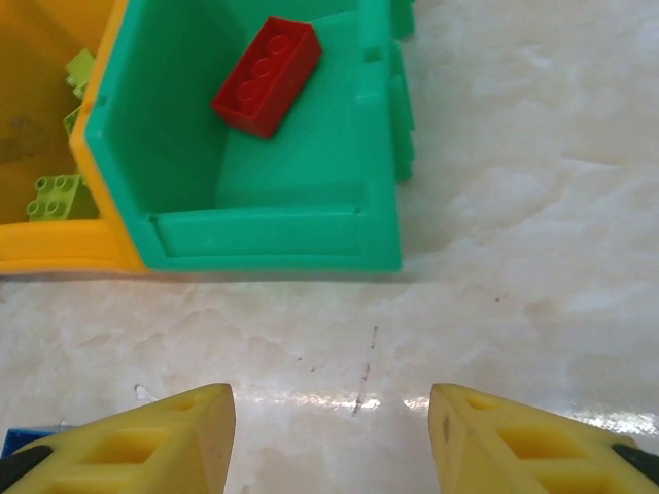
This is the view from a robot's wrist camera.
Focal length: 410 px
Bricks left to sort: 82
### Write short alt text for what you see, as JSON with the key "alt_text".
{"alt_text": "Two colourful plastic bins holding toy bricks on a pale marbled surface, with yellow gripper fingers in front"}

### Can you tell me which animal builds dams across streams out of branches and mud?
The beaver

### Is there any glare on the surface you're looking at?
Yes, a bright streak of reflected light runs across the surface near your fingers.

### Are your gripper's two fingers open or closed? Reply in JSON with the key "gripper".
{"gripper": "open"}

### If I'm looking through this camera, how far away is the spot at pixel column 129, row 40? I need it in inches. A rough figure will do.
7 in

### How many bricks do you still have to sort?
I still have 82 bricks to sort.

